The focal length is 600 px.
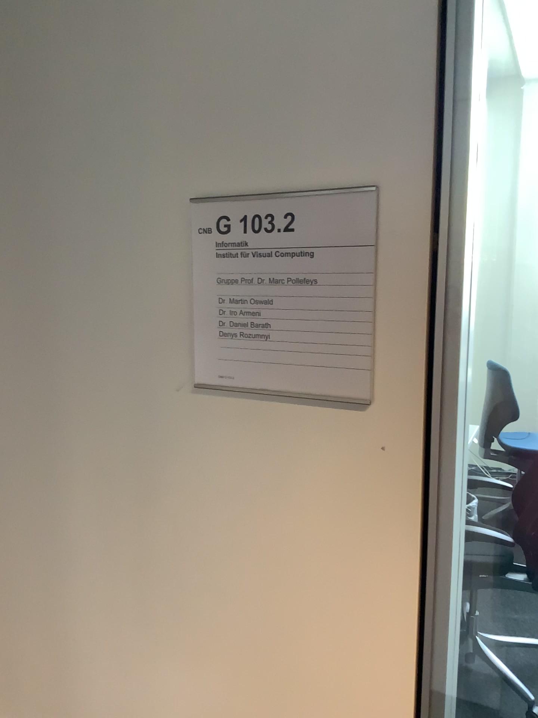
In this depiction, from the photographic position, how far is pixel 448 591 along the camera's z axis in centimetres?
62

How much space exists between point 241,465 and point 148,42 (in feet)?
1.60

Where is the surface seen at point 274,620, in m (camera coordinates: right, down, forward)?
(0.01, 0.31, 0.69)

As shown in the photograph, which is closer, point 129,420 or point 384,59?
point 384,59

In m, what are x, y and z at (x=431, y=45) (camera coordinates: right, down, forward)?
(0.15, -0.28, 0.55)

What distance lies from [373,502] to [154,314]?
330 mm

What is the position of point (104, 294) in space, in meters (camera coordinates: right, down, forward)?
(-0.20, -0.07, 0.75)

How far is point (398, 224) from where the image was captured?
0.58m

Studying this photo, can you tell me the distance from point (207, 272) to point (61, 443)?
330mm

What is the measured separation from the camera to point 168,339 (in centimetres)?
71

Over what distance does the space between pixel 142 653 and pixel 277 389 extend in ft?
1.38

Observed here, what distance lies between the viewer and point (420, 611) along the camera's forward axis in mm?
618

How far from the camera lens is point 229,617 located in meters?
0.72

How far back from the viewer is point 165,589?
761 mm

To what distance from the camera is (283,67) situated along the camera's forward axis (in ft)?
1.98

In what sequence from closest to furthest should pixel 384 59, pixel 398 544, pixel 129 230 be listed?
pixel 384 59 → pixel 398 544 → pixel 129 230

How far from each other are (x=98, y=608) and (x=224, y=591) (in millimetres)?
214

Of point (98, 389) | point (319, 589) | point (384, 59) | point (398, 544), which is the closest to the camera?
point (384, 59)

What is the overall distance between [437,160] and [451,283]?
0.12 m

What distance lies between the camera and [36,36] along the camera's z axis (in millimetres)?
746

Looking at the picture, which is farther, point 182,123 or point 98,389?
point 98,389

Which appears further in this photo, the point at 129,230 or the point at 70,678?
the point at 70,678

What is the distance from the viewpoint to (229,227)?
0.65 m
